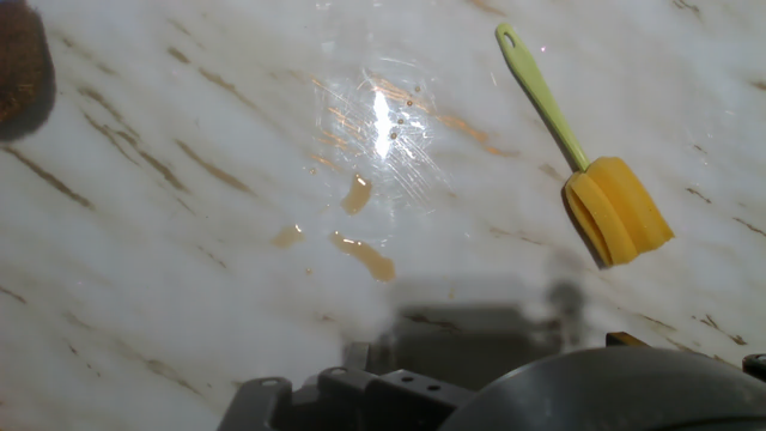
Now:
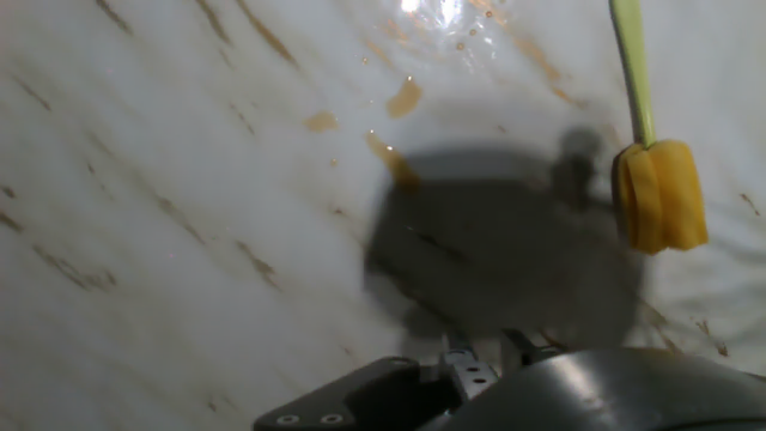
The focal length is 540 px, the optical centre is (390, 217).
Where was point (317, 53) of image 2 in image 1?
[268, 176]
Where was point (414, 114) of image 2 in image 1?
[370, 204]
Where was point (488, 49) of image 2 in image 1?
[419, 131]
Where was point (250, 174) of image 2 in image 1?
[231, 306]
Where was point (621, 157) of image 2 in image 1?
[566, 187]
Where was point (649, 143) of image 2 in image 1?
[585, 166]
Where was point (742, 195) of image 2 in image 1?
[688, 189]
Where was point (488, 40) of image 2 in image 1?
[416, 123]
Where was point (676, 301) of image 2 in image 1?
[673, 307]
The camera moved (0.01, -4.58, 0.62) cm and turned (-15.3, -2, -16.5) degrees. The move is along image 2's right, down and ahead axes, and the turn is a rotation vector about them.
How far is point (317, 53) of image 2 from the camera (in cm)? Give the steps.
In image 1: (268, 176)
Lens distortion: small
Corrected for the turn = (268, 176) rotated by (15.3, 2, 16.5) degrees = (319, -6)
Disparity in y = -6 - 53 = -59 px
Pixels from centre = -6 - 217 = -223 px
Depth = (focal length * move down - pixels from centre * move ahead) / disparity = (540 * (-4.58) - (-223) * 0.62) / (-59) = (-2473.2 - (-138.26)) / (-59) = -2334.94 / (-59) = 39.6 cm
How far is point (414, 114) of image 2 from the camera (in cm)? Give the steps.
In image 1: (370, 204)
Lens distortion: small
Corrected for the turn = (370, 204) rotated by (15.3, 2, 16.5) degrees = (414, 55)
Disparity in y = 55 - 114 = -59 px
Pixels from centre = 55 - 217 = -162 px
Depth = (focal length * move down - pixels from centre * move ahead) / disparity = (540 * (-4.58) - (-162) * 0.62) / (-59) = (-2473.2 - (-100.44)) / (-59) = -2372.76 / (-59) = 40.2 cm
